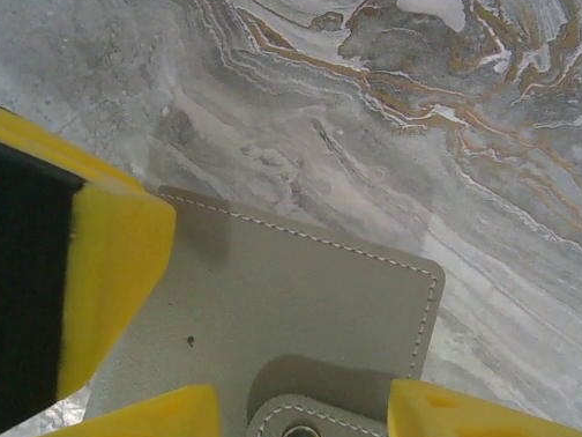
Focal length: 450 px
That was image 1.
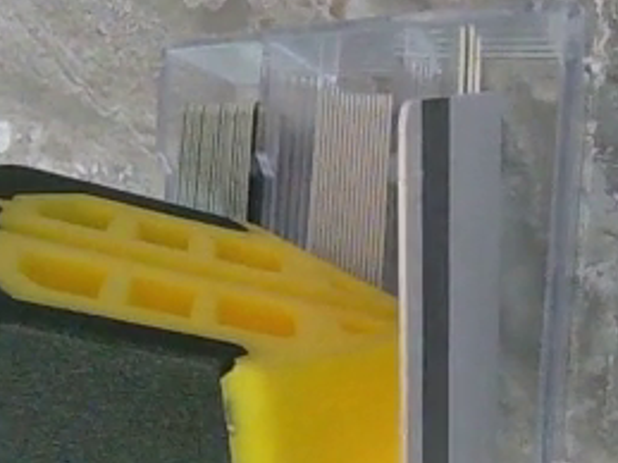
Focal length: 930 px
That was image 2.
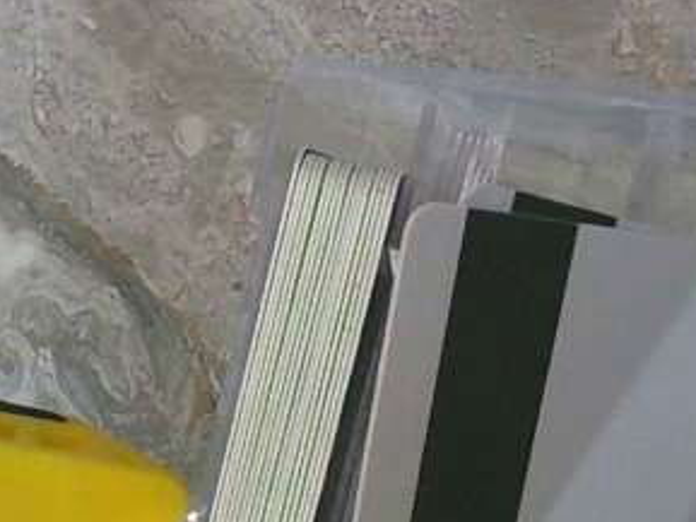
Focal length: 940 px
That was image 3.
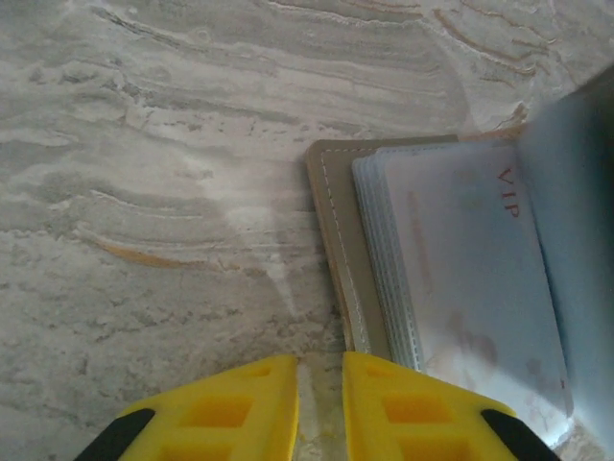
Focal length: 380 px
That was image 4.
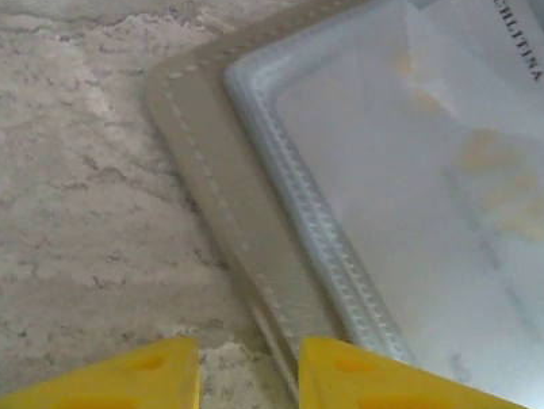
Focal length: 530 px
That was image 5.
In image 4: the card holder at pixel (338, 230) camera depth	10.2 centimeters
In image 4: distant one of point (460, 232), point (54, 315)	point (460, 232)
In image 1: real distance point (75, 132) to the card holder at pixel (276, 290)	7.9 centimeters
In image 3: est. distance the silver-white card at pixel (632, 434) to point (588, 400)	0.6 centimeters
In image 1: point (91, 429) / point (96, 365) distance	1.0 centimeters
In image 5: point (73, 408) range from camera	7.0 centimeters
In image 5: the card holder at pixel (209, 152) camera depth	9.9 centimeters
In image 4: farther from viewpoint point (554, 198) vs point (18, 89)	point (554, 198)
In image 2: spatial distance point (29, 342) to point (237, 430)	2.4 centimeters
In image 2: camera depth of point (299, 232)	15.5 centimeters
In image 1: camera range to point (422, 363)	12.2 centimeters
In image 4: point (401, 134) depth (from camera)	12.0 centimeters
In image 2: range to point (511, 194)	20.3 centimeters
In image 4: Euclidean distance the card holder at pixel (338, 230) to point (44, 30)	8.3 centimeters
